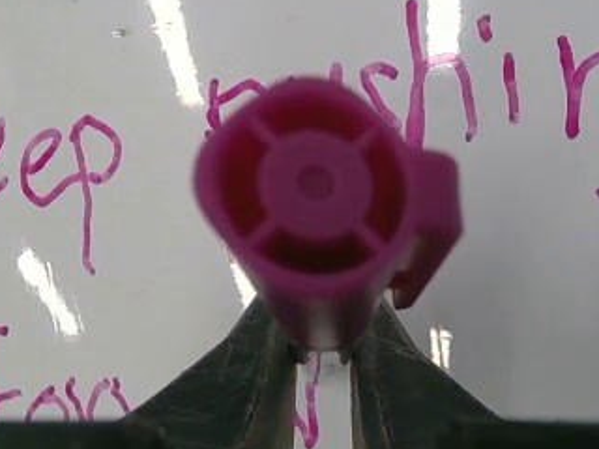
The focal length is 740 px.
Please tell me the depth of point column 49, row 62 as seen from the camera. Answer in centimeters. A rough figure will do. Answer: 21 centimeters
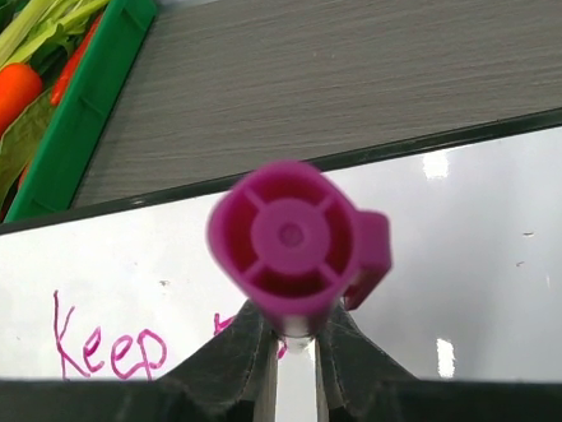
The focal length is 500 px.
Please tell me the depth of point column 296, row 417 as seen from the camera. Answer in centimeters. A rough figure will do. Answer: 20 centimeters
